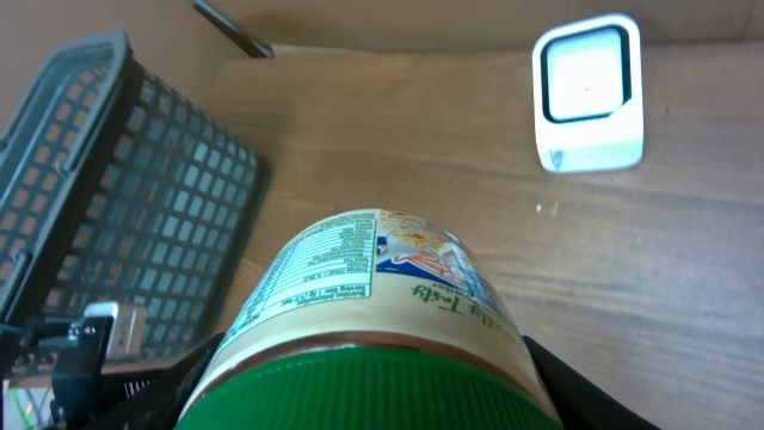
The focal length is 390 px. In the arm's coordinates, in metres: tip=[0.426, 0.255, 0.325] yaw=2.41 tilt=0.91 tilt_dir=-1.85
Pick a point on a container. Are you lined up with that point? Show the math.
Container: pixel (373, 342)
Going straight down, the gripper lands at: (377, 355)
Error right in the picture ≈ 0.016 m
Error up in the picture ≈ 0.002 m
Picture right, in the arm's axes = (cos(yaw), sin(yaw)) = (cos(2.41), sin(2.41)) = (-0.744, 0.668)
Picture up, in the arm's axes = (-sin(yaw), cos(yaw)) = (-0.668, -0.744)
Move = error right × picture right + error up × picture up = 0.016 × (-0.744, 0.668) + 0.002 × (-0.668, -0.744) = (-0.013, 0.009) m
New position = tip + move = (0.426, 0.255) + (-0.013, 0.009) = (0.413, 0.264) m
Length of the move = √((-0.013)² + 0.009²) = 0.016 m
Lined up (within 0.02 m)? 0.016 < 0.02, so yes
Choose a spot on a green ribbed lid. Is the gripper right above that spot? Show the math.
Green ribbed lid: pixel (353, 388)
Going straight down, the gripper lands at: (377, 355)
Error right in the picture ≈ 0.015 m (measured parallel to the ground, though from here the point appears left of the landing spot)
Error up in the picture ≈ -0.005 m
Picture right, in the arm's axes = (cos(yaw), sin(yaw)) = (cos(2.41), sin(2.41)) = (-0.744, 0.668)
Picture up, in the arm's axes = (-sin(yaw), cos(yaw)) = (-0.668, -0.744)
Move = error right × picture right + error up × picture up = 0.015 × (-0.744, 0.668) + (-0.005) × (-0.668, -0.744) = (-0.008, 0.014) m
New position = tip + move = (0.426, 0.255) + (-0.008, 0.014) = (0.418, 0.269) m
Length of the move = √((-0.008)² + 0.014²) = 0.016 m
Lined up (within 0.02 m)? 0.016 < 0.02, so yes
